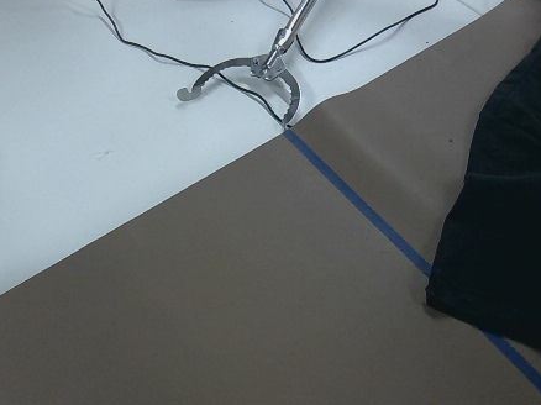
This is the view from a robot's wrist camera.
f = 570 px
Ranking the spot at pixel <27, 226> and the spot at pixel <415, 209> by distance from the camera, which comes out farther? Answer in a sentence.
Answer:
The spot at pixel <27, 226> is further.
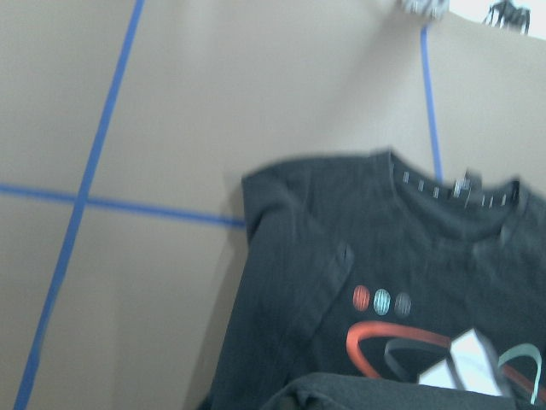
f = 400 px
Ranking the spot at pixel <168, 323> and the spot at pixel <502, 278> by distance from the camera, which comes out farther? Answer in a sentence.
Answer:
The spot at pixel <502, 278> is further.
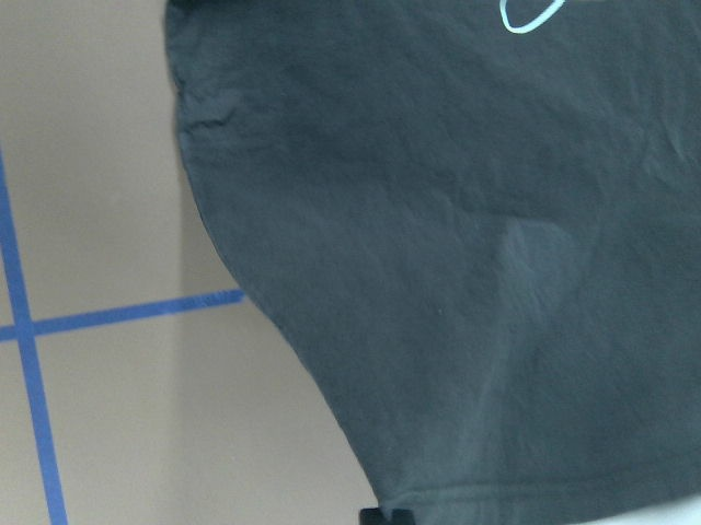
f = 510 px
Ranking the spot at pixel <635, 168> and the spot at pixel <12, 315> by distance from the camera, which comes out farther? Answer in a sentence.
Answer:
The spot at pixel <635, 168> is further.
